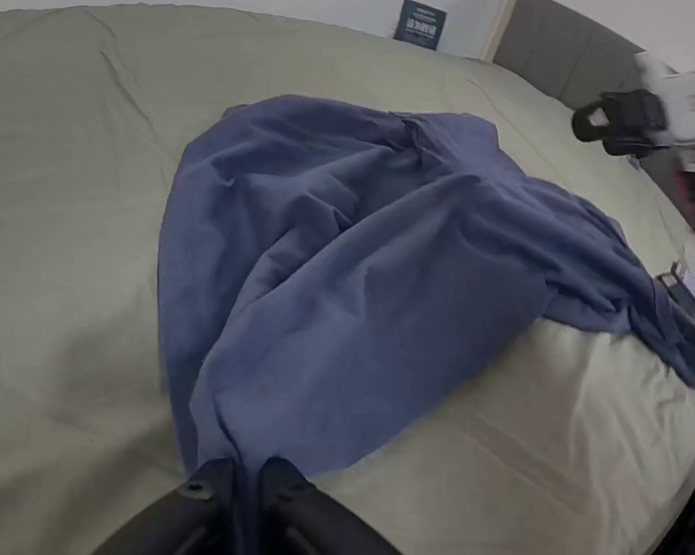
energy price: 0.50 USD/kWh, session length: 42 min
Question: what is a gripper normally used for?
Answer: It's used to grasp, hold and move objects.

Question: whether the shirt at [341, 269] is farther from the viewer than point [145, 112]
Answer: no

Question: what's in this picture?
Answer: A gripper is holding one end of a crumpled blue cloth garment spread over a pale greenish-beige sheet, with another dark gripper partly visible at the upper right.

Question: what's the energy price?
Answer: The energy price is 0.50 USD/kWh.

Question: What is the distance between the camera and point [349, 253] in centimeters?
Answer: 21.8 cm

